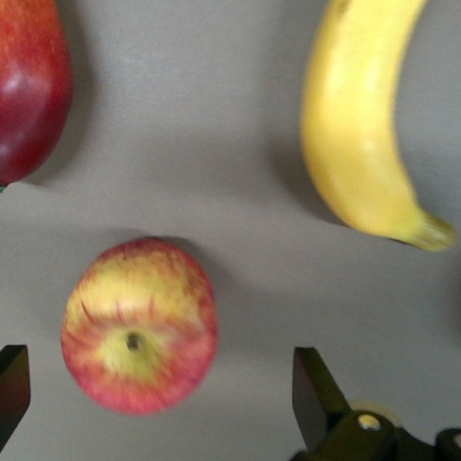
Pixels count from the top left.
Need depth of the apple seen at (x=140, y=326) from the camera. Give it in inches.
About 7.3 in.

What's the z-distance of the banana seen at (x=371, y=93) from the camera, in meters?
About 0.186 m.

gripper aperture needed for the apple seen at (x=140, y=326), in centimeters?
About 6.8 cm.

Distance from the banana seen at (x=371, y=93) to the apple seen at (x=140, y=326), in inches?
About 5.4 in.

